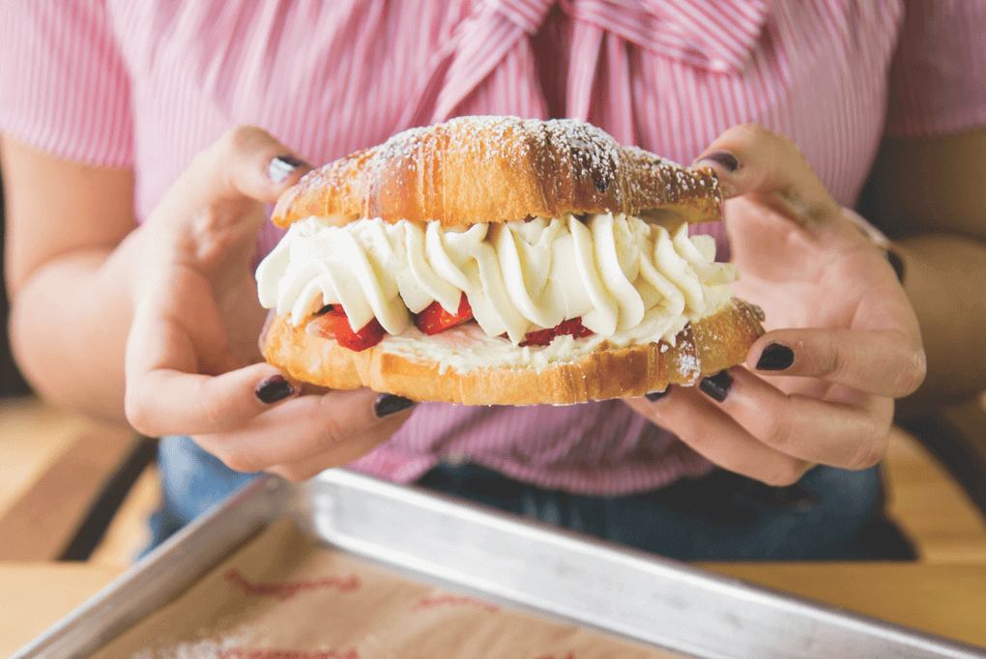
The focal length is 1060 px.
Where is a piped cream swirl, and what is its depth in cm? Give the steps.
Location: (501, 275)
Edge pixels: (260, 268), (730, 280)
Size in pixels = √((730 - 260)² + (280 - 268)²) = 470 px
Physical size ≈ 15.6 cm
Distance = focal length · physical size / size in pixels = 1060 · 15.6 / 470 = 35.2 cm
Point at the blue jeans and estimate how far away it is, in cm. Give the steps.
Location: (624, 519)
Edge pixels: (162, 484), (896, 530)
Size in pixels = √((896 - 162)² + (530 - 484)²) = 735 px
Physical size ≈ 35.9 cm
Distance = focal length · physical size / size in pixels = 1060 · 35.9 / 735 = 51.8 cm
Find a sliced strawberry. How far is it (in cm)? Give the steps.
Location: (344, 331)
Edge pixels: (309, 322), (383, 338)
Size in pixels = √((383 - 309)² + (338 - 322)²) = 76 px
Physical size ≈ 2.5 cm
Distance = focal length · physical size / size in pixels = 1060 · 2.5 / 76 = 34.9 cm
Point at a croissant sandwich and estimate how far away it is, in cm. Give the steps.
Location: (501, 270)
Edge pixels: (260, 266), (734, 273)
Size in pixels = √((734 - 260)² + (273 - 266)²) = 474 px
Physical size ≈ 15.7 cm
Distance = focal length · physical size / size in pixels = 1060 · 15.7 / 474 = 35.1 cm
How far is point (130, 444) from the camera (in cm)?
55.6
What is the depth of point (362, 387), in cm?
36.9
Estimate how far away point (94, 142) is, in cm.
49.3
